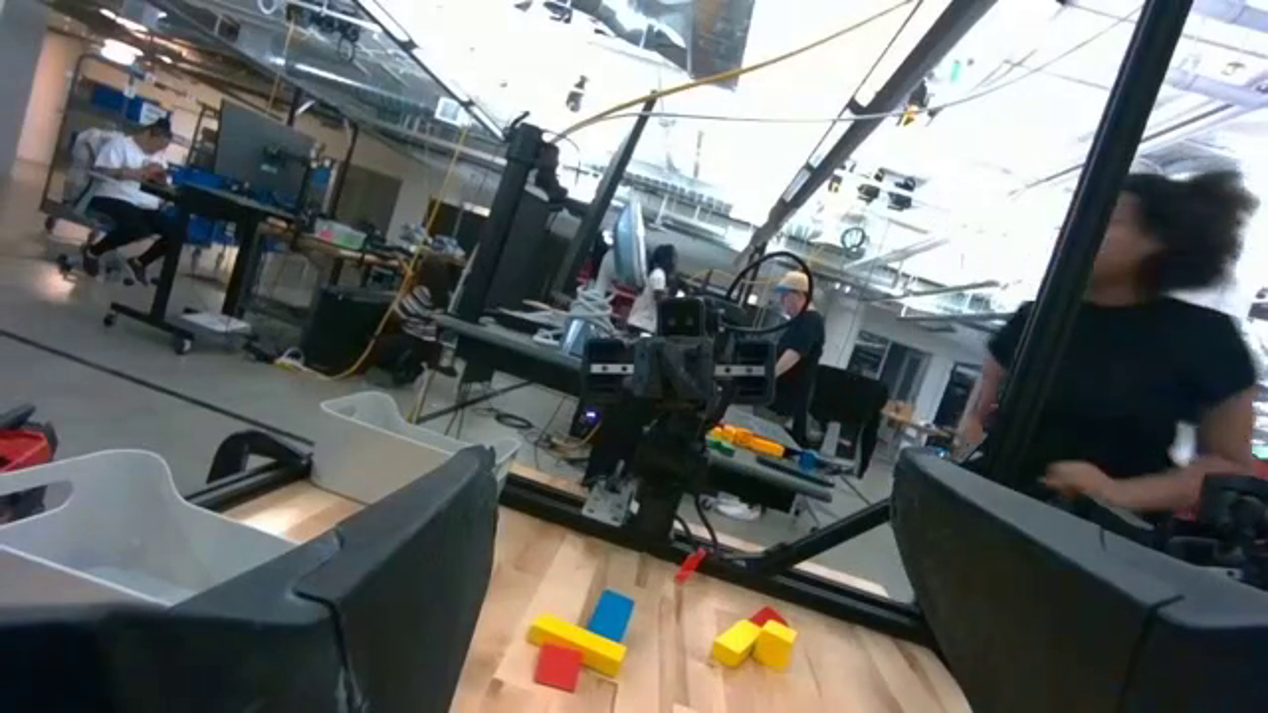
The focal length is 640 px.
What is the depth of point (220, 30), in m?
4.50
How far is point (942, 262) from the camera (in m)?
4.31
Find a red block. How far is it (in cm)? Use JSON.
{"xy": [557, 674], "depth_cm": 45.7}
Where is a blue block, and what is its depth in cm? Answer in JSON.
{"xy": [609, 620], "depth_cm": 54.6}
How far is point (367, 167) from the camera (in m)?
4.61
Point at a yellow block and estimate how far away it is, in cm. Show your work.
Location: (557, 632)
Edges: (533, 626), (621, 663)
Span in pixels = √((621 - 533)² + (663 - 626)²) = 95 px
True span ≈ 7.3 cm
Distance = focal length × true span / span in pixels = 640 × 7.3 / 95 = 49.2 cm
